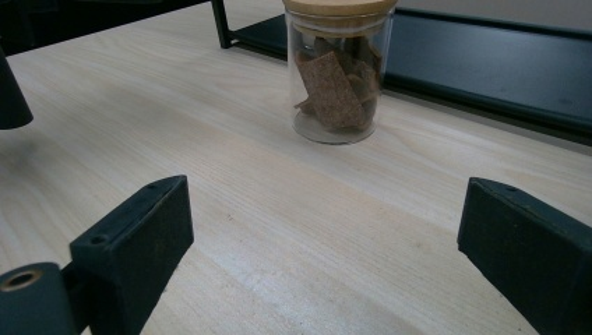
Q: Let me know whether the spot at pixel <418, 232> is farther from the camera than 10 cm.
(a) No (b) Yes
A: (b) Yes
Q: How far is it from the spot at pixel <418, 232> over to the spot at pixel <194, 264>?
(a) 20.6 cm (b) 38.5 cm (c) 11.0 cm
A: (c) 11.0 cm
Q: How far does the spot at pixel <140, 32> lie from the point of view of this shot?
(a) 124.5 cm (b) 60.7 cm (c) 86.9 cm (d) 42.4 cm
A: (d) 42.4 cm
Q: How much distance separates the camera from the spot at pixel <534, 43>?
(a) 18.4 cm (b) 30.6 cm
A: (b) 30.6 cm
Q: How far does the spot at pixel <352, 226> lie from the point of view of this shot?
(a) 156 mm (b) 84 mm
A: (a) 156 mm
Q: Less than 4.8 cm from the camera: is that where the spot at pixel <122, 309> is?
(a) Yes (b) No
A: (b) No
